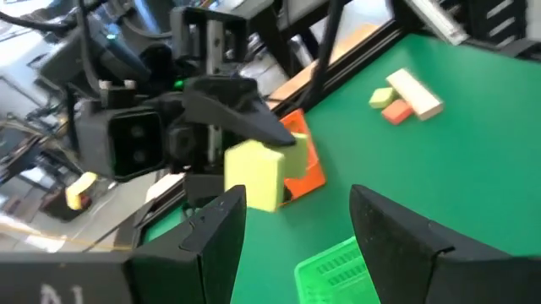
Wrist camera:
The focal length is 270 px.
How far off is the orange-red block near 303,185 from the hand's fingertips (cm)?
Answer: 29 centimeters.
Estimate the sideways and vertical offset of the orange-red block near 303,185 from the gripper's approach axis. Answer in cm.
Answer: Right: 3 centimeters, then down: 12 centimeters.
